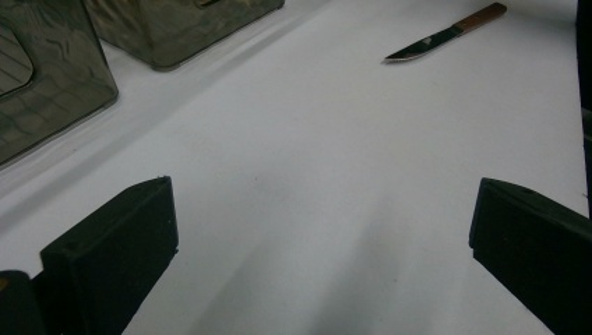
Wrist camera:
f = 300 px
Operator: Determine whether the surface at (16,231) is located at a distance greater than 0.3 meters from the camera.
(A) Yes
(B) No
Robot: B
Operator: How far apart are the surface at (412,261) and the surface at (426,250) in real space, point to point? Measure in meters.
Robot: 0.010 meters
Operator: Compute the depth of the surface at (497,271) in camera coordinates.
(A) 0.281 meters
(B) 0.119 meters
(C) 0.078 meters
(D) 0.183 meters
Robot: C
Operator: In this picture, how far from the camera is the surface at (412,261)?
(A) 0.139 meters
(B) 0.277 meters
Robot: A
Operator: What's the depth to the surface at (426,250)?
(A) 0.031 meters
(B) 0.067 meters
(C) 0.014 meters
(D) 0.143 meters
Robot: D
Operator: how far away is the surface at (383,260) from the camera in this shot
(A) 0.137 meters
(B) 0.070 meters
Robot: A
